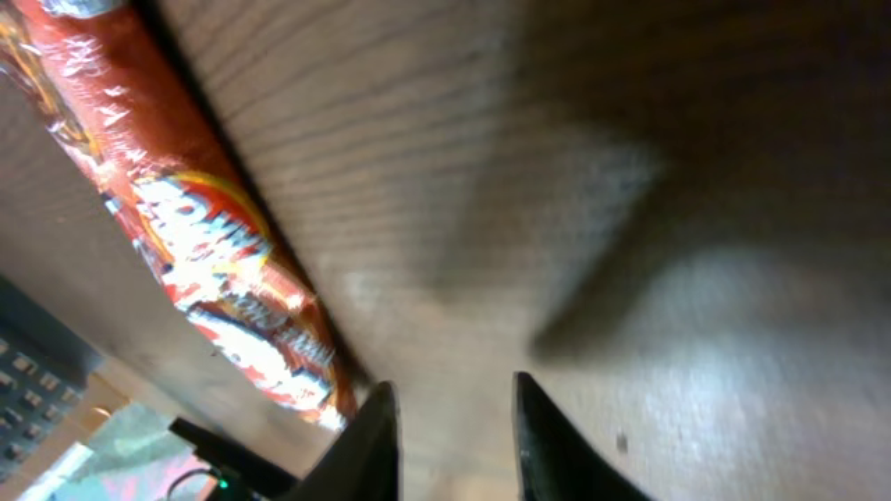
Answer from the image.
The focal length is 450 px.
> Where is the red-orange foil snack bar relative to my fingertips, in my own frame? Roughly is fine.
Left 6 cm, up 7 cm, forward 1 cm.
